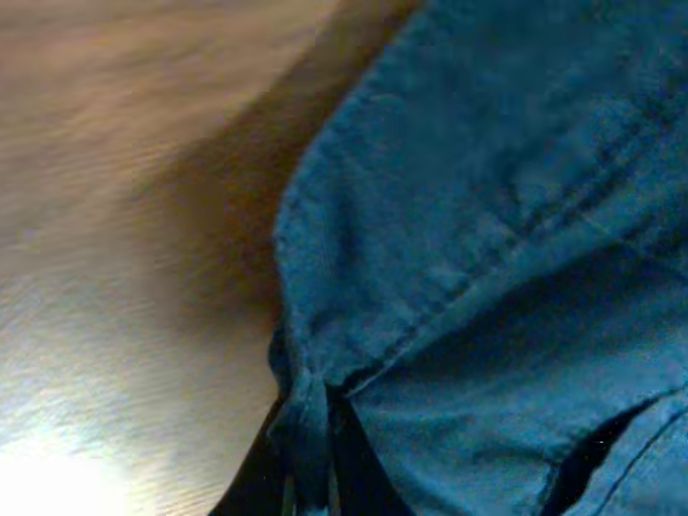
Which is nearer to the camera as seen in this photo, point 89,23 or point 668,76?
point 89,23

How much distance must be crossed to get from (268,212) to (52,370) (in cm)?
5.1

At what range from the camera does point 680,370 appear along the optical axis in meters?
0.12

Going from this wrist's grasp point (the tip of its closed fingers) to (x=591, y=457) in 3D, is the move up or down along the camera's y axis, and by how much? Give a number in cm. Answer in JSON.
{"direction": "down", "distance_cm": 2.0}

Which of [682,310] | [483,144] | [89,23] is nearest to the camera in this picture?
[89,23]

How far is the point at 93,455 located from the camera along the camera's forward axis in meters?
0.09

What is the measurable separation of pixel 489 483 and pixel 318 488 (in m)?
0.06

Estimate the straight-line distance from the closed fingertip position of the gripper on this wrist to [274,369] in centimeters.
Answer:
1.4

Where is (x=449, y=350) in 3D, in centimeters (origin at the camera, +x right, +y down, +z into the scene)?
(2.3, 2.0, 10.4)

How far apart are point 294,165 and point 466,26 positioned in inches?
1.55

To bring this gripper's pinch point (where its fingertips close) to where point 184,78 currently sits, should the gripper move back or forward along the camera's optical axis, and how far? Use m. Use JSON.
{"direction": "back", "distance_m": 0.019}

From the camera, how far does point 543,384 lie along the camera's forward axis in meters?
0.11

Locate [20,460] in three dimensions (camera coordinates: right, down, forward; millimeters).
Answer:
(-64, 40, 88)

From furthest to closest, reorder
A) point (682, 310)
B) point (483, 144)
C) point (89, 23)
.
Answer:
1. point (682, 310)
2. point (483, 144)
3. point (89, 23)

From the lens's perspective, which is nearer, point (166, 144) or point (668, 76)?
point (166, 144)

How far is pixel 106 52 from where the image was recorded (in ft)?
0.23

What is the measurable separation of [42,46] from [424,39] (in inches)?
2.46

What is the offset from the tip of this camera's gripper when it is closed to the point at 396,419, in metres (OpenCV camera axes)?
(0.018, 0.002, 0.010)

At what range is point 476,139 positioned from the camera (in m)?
0.09

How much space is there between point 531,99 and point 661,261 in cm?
5.3

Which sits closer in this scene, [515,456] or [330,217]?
[330,217]

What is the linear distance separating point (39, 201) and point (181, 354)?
0.123 ft

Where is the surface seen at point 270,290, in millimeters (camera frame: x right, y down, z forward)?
(-14, 6, 90)

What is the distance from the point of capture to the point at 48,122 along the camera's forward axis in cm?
7.2

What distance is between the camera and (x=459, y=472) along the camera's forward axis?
0.12m

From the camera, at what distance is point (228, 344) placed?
3.62 inches

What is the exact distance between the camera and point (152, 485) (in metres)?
0.10
